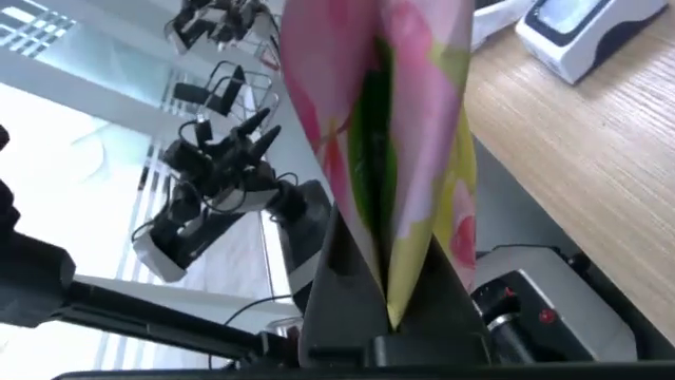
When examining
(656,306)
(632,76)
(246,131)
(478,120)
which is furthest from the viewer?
(246,131)

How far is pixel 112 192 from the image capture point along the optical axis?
2506 millimetres

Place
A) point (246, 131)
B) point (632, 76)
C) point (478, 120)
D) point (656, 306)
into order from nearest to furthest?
point (656, 306)
point (632, 76)
point (478, 120)
point (246, 131)

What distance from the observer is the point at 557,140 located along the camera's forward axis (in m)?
0.397

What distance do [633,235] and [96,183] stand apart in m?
2.939

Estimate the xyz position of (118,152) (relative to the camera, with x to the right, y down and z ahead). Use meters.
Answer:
(-1.702, -0.270, 2.705)

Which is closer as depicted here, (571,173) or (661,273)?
(661,273)

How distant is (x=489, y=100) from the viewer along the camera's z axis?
0.498 metres

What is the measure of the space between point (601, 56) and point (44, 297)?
61.5 cm

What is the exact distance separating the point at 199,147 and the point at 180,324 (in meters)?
0.330

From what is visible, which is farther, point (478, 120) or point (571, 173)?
point (478, 120)

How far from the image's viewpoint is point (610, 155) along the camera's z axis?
1.138ft

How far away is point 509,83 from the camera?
1.578 feet

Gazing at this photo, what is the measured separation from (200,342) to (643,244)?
1.599 ft

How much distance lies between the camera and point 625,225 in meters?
0.315

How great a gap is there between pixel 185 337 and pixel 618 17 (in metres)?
0.599

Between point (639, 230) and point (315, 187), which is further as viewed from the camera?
point (315, 187)

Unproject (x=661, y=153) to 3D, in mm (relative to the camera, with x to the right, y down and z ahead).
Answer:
(304, -30, 314)

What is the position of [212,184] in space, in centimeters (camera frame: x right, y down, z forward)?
(-22.8, -0.5, 64.5)

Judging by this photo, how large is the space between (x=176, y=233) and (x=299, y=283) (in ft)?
0.921

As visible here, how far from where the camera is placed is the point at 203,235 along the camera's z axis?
28.32 inches

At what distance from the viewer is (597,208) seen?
33.8cm

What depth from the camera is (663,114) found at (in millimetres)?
324
